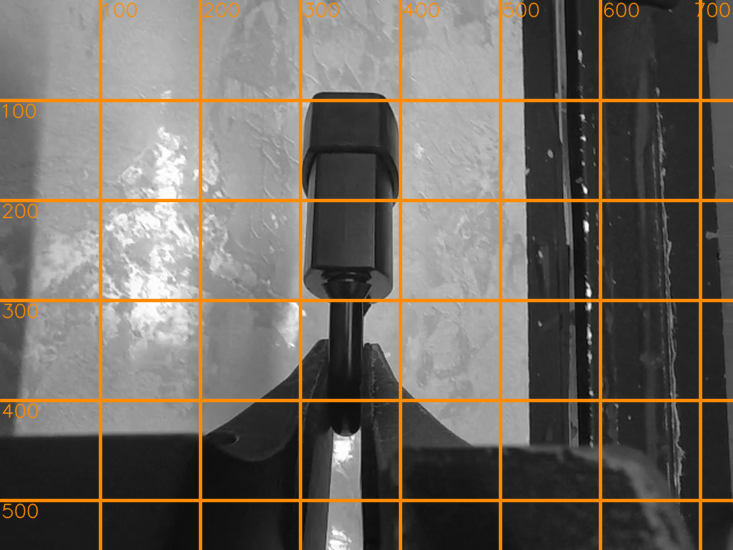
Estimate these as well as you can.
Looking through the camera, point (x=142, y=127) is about 206 millimeters away.
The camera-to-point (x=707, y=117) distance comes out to 314 millimeters.
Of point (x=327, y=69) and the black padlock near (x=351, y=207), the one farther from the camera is point (x=327, y=69).
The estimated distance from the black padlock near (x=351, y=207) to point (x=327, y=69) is 159 millimeters.
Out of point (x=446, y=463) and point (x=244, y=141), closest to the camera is point (x=446, y=463).
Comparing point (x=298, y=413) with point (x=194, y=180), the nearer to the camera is point (x=298, y=413).
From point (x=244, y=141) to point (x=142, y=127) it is 46 millimeters.
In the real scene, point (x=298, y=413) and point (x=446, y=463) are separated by 59 millimeters, point to point.
